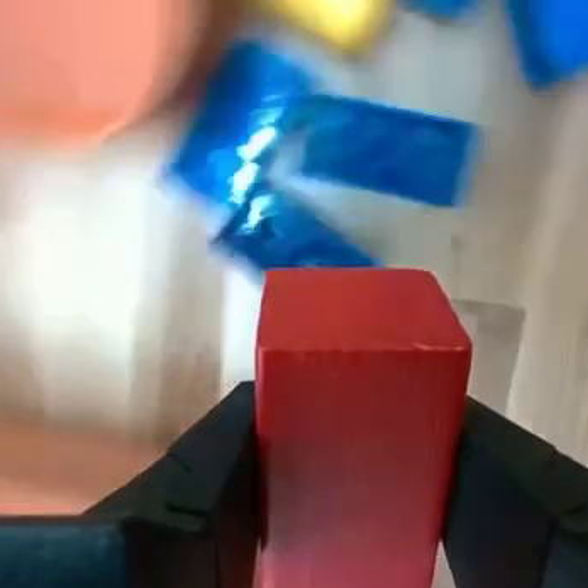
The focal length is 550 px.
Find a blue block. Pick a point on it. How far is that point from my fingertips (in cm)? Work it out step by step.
Where the fingertips would meet: at (343, 406), depth ≈ 11.0 cm
Blue block: at (383, 149), depth ≈ 21.2 cm
Ahead = object depth - fingertip depth = 21.2 - 11.0 = 10.2 cm
Right of the fingertips ≈ 2.5 cm
Down from the fingertips ≈ -8.1 cm
Total distance = sqrt(ahead^2 + right^2 + down^2) = sqrt(10.2^2 + 2.5^2 + (-8.1)^2) = 13.3 cm
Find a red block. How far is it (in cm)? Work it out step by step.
Pixel: (365, 348)
Edges: (260, 438), (456, 438)
Span in the image = 456 - 260 = 196 px
Physical span ≈ 2.8 cm
Depth = focal length * physical span / span in the image = 550 * 2.8 / 196 = 7.9 cm
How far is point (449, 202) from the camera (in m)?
0.220
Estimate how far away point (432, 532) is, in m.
0.087
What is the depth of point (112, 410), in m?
0.272
